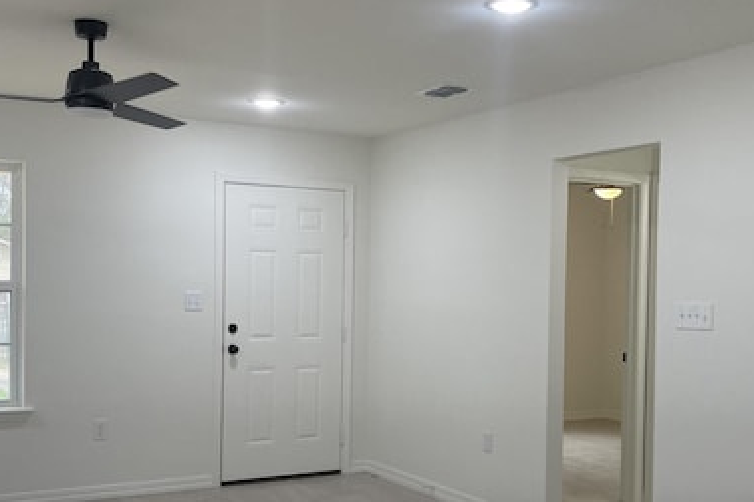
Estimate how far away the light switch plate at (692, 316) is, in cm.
399.2
